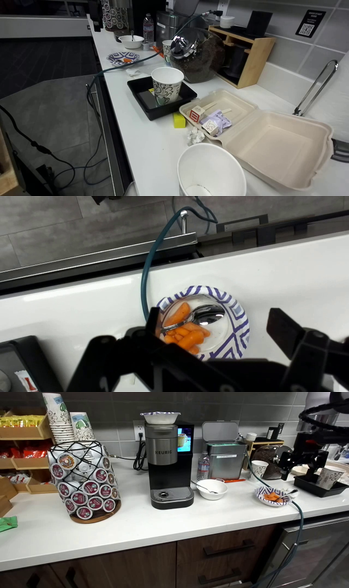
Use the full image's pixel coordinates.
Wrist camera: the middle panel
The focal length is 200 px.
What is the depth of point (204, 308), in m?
0.309
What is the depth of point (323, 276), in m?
0.298
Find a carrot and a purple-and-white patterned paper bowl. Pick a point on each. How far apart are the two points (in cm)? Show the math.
Carrot: pixel (179, 314), depth ≈ 30.9 cm
Purple-and-white patterned paper bowl: pixel (241, 327), depth ≈ 28.8 cm
Difference in the image plane ≈ 9.0 cm
Depth difference = 30.9 - 28.8 = 2.1 cm
Total distance = sqrt(difference in the image plane^2 + depth difference^2) = sqrt(9.0^2 + 2.1^2) = 9.2 cm
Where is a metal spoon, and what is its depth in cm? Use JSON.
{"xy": [208, 314], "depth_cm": 31.1}
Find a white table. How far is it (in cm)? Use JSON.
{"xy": [299, 278], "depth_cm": 29.9}
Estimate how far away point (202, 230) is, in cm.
111.7
